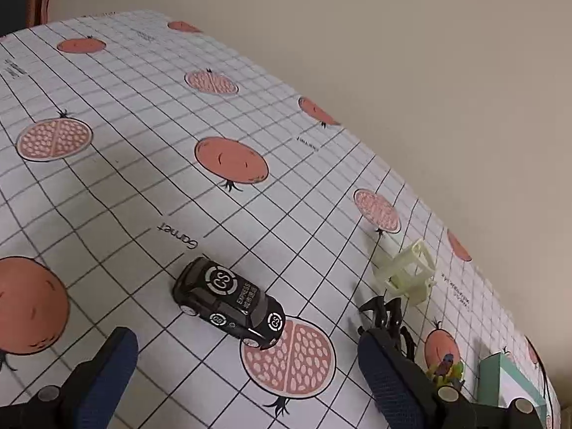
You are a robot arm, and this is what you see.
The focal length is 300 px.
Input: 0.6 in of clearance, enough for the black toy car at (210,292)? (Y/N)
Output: N
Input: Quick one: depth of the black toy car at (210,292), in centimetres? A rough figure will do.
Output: 17 cm from the camera.
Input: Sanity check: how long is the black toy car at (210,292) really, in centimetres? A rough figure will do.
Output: Roughly 7 cm at its longest.
